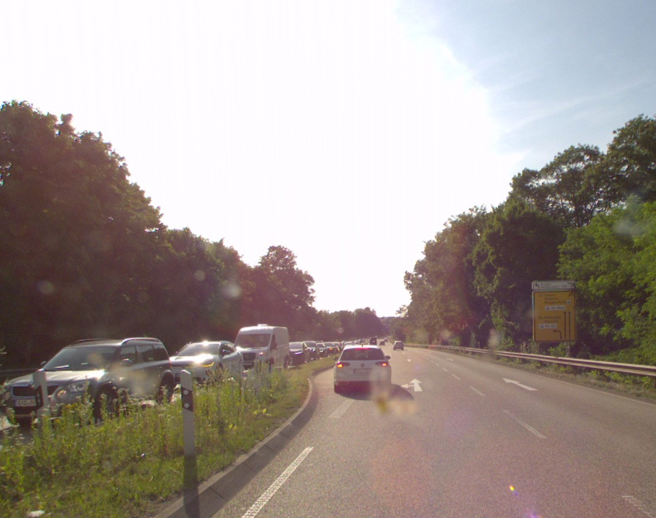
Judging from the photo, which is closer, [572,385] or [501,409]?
[501,409]

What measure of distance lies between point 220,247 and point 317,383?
48471 millimetres

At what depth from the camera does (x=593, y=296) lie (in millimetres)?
25767

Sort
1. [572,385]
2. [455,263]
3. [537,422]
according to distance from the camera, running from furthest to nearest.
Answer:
[455,263], [572,385], [537,422]

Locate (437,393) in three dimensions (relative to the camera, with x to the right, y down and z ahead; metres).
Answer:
(3.21, 3.82, 13.27)

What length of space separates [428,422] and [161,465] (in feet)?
16.3

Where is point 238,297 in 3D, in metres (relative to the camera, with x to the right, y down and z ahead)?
(-10.66, 5.00, 62.57)

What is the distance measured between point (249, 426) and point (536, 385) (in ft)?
36.6

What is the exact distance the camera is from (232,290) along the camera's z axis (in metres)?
61.0

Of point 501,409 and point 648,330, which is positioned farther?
point 648,330

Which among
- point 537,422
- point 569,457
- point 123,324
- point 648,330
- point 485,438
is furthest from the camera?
point 123,324

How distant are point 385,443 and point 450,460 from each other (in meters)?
1.32

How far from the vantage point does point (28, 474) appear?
14.9ft

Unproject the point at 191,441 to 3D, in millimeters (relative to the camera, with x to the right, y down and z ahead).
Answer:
(-1727, 2338, 6233)

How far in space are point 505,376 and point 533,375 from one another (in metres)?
1.62

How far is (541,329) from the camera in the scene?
2676cm

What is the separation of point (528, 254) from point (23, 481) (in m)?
38.1

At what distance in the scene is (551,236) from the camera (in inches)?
1488

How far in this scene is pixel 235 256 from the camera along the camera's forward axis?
63.7 meters

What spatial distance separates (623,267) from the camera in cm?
2215

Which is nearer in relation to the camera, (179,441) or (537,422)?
(179,441)

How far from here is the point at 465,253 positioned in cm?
5834

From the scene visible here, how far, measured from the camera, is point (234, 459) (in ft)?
18.3
